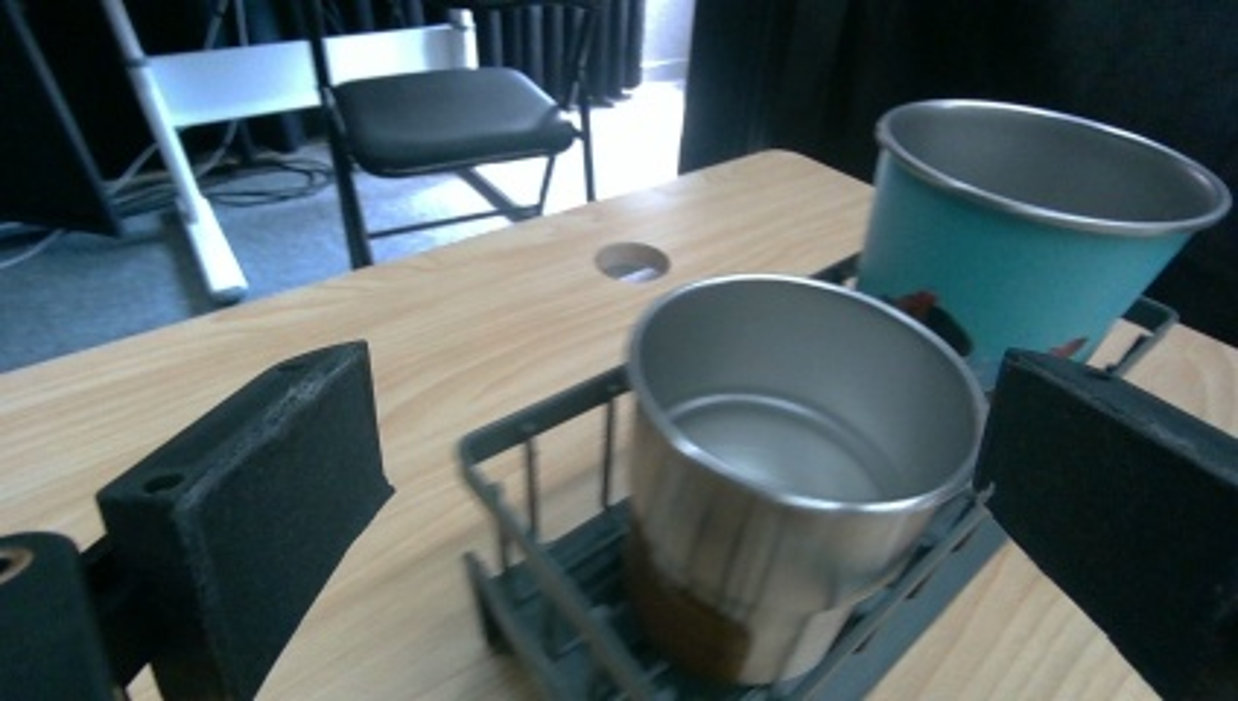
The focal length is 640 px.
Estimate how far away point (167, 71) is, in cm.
137.3
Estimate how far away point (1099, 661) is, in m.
0.23
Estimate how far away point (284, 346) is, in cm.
33.6
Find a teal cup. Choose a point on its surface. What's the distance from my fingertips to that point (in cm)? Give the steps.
Where the fingertips would meet: at (673, 393), depth ≈ 11.4 cm
Teal cup: at (982, 255), depth ≈ 15.7 cm
Ahead = object depth - fingertip depth = 15.7 - 11.4 = 4.3 cm
Right of the fingertips ≈ 8.1 cm
Down from the fingertips ≈ -3.1 cm
Straight-line distance = sqrt(ahead^2 + right^2 + down^2) = sqrt(4.3^2 + 8.1^2 + (-3.1)^2) = 9.7 cm
